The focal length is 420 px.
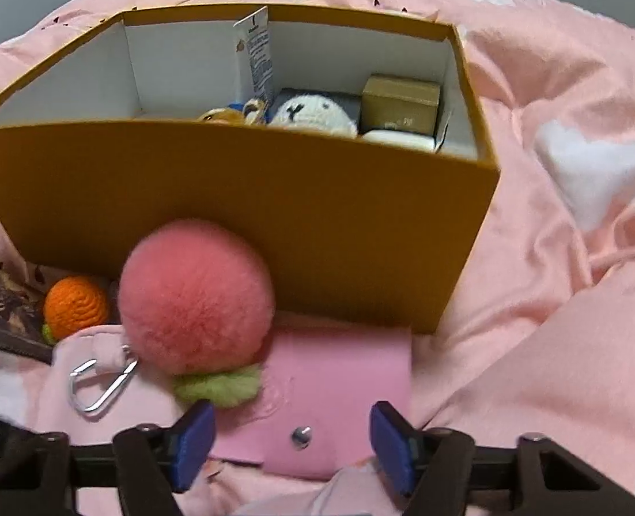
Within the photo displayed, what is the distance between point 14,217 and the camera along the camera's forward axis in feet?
0.761

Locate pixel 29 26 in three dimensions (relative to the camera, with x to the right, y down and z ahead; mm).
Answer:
(-1134, -988, 1275)

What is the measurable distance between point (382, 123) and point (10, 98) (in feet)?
0.918

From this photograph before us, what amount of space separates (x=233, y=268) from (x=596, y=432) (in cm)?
16.2

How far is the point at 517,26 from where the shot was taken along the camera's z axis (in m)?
0.392

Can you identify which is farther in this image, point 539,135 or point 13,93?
point 539,135

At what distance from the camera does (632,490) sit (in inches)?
3.32

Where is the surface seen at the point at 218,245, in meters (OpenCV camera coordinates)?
(-0.046, -0.006, 0.198)

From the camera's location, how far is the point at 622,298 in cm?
17.9

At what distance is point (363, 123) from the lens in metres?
0.335

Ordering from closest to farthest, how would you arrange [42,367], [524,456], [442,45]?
[524,456]
[42,367]
[442,45]

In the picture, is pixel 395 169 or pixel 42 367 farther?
pixel 42 367

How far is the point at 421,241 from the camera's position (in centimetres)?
19.3

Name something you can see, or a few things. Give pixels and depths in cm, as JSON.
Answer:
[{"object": "gold box", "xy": [400, 104], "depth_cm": 31.6}, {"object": "orange box", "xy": [233, 213], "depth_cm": 20.1}, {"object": "white crochet toy", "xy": [314, 115], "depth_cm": 26.3}, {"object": "pink snap wallet", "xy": [337, 380], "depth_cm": 21.5}, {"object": "pink duvet", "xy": [590, 323], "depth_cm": 16.9}]

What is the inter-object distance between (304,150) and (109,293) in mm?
164

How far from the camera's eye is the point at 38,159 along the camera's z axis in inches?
7.63

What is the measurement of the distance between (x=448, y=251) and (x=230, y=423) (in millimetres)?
137

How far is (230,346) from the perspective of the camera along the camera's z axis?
7.56 inches
